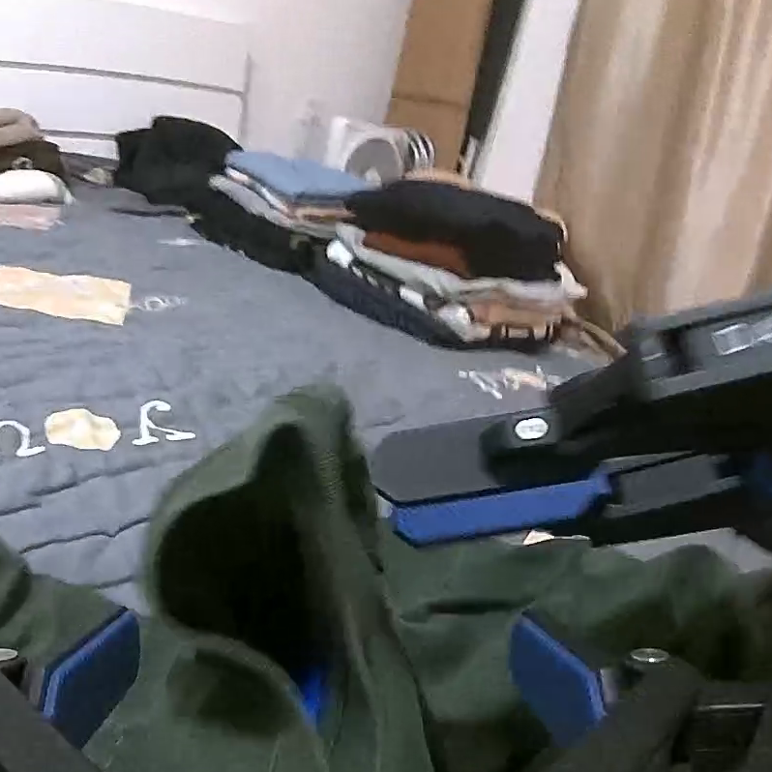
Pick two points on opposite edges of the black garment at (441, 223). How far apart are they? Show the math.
Actual size ≈ 33.6 cm
Edge pixels: (348, 198), (561, 256)
Size in the image = √((561 − 348)² + (256 − 198)²) = 221 px
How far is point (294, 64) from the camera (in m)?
1.892
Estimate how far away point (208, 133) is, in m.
1.611
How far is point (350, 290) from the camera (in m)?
1.048
